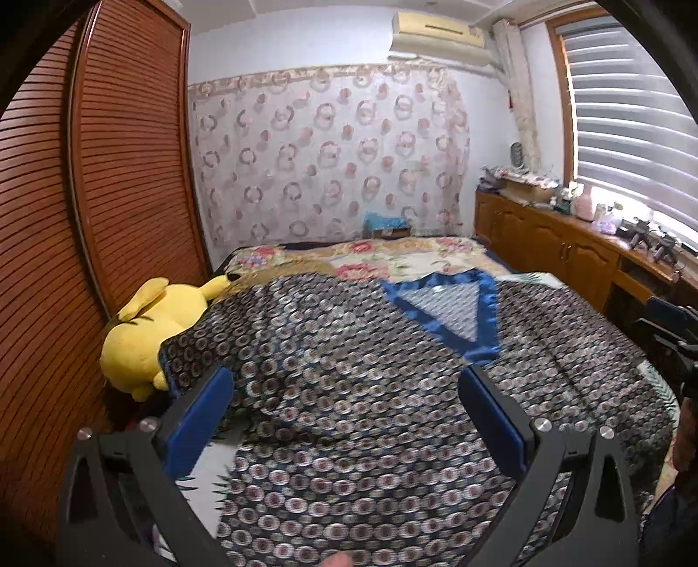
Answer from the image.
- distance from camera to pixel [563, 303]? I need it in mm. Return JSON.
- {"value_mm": 361}
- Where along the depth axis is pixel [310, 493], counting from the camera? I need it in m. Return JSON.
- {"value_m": 0.176}
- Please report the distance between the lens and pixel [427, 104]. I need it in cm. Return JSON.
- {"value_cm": 172.9}
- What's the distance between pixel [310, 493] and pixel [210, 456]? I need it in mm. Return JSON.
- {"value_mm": 112}
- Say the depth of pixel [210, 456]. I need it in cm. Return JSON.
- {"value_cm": 20.7}
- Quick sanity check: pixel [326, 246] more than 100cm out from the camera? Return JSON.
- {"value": true}
